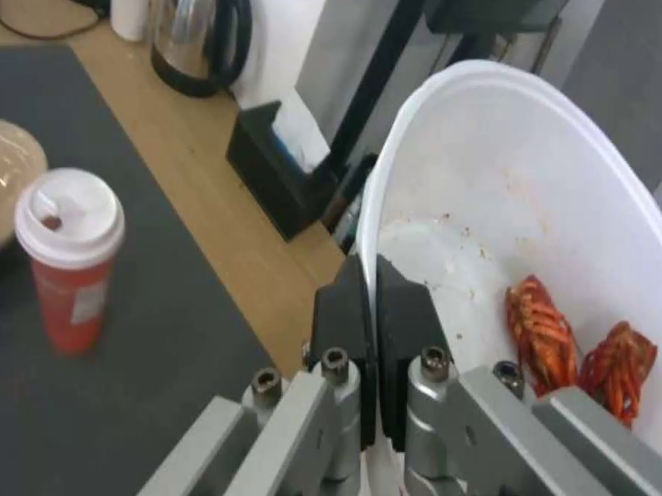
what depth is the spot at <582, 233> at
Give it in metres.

It's 0.216m away.

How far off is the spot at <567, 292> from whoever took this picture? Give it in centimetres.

I'd say 22.3cm.

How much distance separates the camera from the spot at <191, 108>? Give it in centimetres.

That's 78.2cm.

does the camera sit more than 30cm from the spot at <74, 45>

Yes

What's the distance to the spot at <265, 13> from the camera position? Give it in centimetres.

Depth: 73.3cm.

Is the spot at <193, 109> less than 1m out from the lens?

Yes

